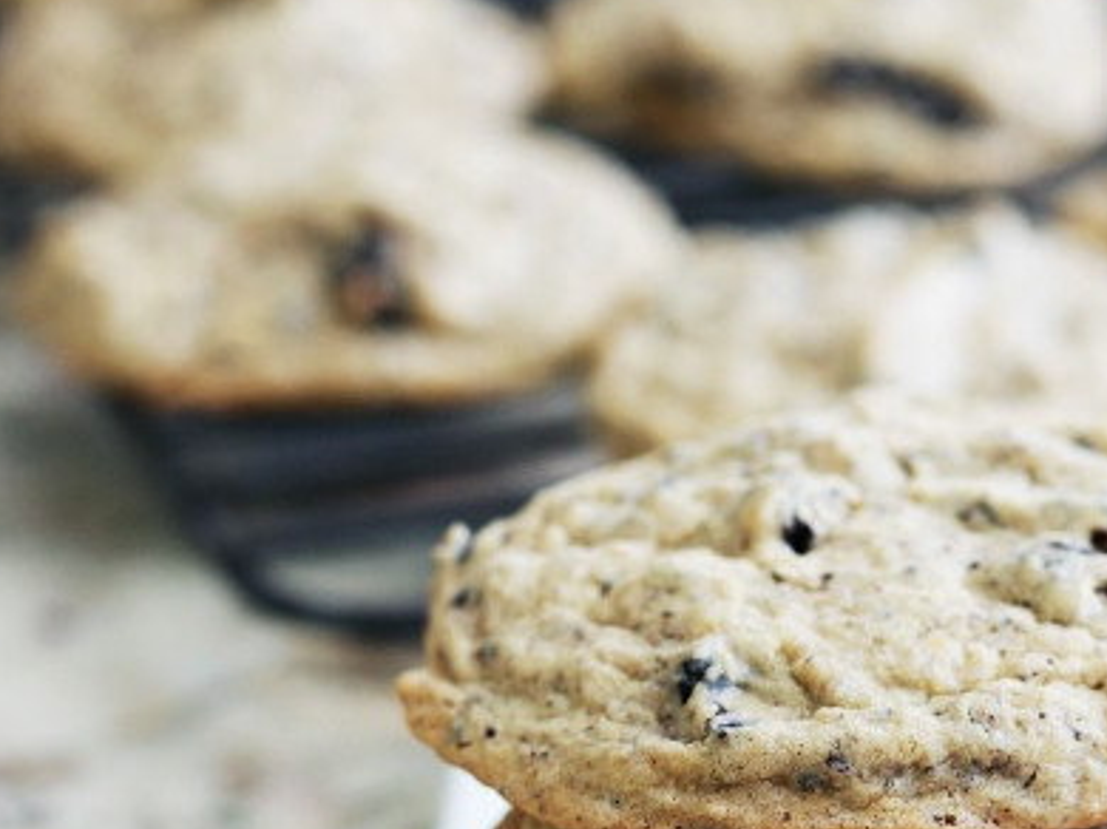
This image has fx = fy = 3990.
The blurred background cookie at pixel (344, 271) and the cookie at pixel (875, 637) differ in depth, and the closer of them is the cookie.
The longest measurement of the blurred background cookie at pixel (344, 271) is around 7.7 cm.
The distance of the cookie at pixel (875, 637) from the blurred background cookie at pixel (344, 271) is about 17.6 cm.
